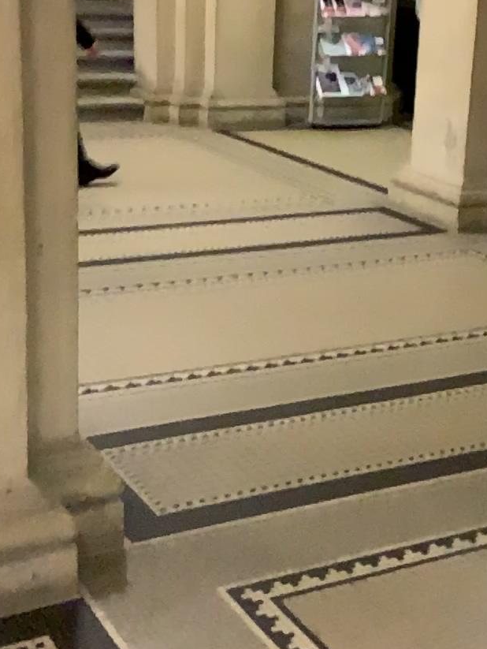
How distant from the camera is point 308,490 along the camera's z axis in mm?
3705

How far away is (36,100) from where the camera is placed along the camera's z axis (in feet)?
9.24

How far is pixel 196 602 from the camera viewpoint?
3.08 metres

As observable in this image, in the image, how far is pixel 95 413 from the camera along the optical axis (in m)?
4.20

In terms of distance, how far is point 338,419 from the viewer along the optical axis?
4.22 m

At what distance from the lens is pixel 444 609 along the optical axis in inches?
121

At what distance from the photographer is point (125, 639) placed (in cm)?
291
